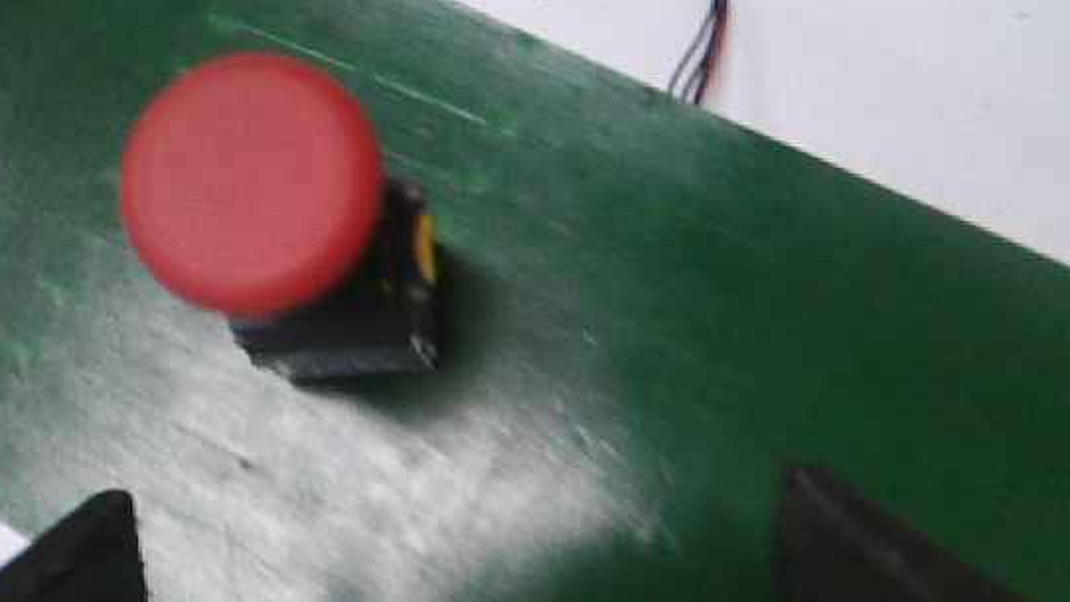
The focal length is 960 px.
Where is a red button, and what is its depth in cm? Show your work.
Position in the image: (249, 170)
Edge pixels: (206, 305), (297, 62)
Apparent span = sqrt((297 - 206)**2 + (305 - 62)**2) = 259 px
True span ~ 3.7 cm
Distance from the camera = focal length * true span / apparent span = 960 * 3.7 / 259 = 13.7 cm
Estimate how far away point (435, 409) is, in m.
0.193
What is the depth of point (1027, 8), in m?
0.276
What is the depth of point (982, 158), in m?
0.265
